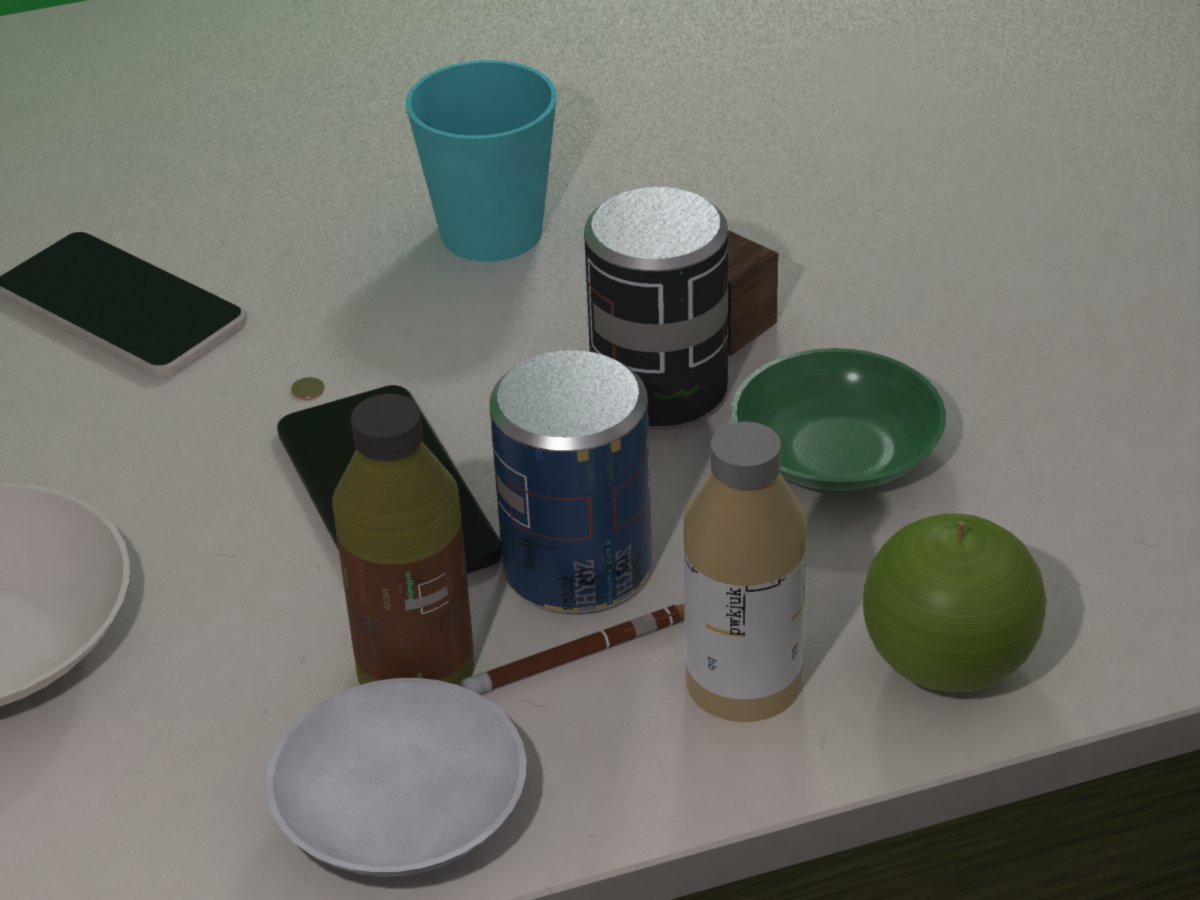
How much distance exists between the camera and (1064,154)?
4.625 ft

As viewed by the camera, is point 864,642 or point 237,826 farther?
point 864,642

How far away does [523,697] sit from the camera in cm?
106.6

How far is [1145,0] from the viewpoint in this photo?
1.555 meters

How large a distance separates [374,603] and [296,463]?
0.190 meters

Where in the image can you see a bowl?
(396, 776)

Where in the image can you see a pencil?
(574, 650)

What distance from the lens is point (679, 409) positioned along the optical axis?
1204 mm

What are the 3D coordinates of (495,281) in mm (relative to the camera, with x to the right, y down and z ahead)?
(-61, -98, 1326)

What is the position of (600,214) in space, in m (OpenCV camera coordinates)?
(0.000, -0.122, 1.178)

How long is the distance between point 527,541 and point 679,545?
0.096 m

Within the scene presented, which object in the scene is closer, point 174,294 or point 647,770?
point 647,770

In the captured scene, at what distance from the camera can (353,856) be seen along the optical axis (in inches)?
38.83

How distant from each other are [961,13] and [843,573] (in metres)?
0.570

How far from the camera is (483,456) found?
1203mm

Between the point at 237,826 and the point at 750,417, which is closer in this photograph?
the point at 237,826

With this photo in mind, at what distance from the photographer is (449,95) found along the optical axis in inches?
52.81

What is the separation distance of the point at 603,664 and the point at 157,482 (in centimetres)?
27.4

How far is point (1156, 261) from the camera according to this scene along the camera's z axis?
51.91 inches
